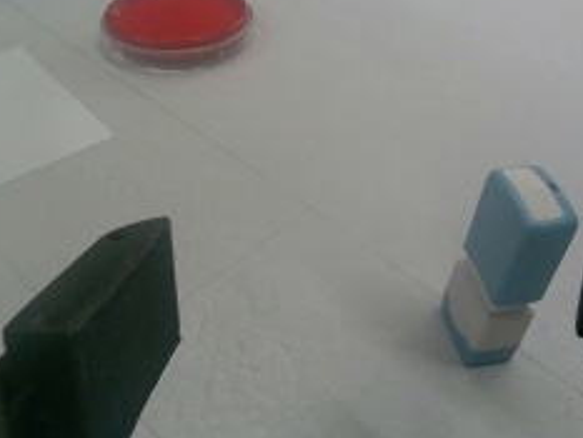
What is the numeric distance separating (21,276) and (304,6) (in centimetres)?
23.4

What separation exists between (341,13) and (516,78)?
0.115 metres

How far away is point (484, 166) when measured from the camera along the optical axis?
0.228 meters

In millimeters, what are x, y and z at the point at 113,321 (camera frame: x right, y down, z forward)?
(-23, 14, 73)

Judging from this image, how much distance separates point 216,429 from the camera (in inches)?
5.92

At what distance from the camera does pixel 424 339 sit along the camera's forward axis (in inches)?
6.66

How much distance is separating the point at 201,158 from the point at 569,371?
6.26 inches

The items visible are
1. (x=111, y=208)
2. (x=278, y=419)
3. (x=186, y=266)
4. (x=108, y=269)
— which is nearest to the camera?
(x=108, y=269)

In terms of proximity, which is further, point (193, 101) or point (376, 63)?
point (376, 63)

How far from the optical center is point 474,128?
0.247 m

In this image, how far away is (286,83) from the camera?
0.899 ft

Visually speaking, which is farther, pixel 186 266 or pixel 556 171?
pixel 556 171

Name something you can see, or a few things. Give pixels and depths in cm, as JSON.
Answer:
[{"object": "block", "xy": [504, 264], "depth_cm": 13.1}]

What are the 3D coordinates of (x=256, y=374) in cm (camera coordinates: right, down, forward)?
(-1.0, 4.6, 16.2)

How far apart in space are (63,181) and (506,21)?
267 mm

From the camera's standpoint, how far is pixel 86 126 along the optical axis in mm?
248

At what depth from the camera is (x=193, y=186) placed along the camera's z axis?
0.220 m

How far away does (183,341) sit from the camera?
0.558 feet
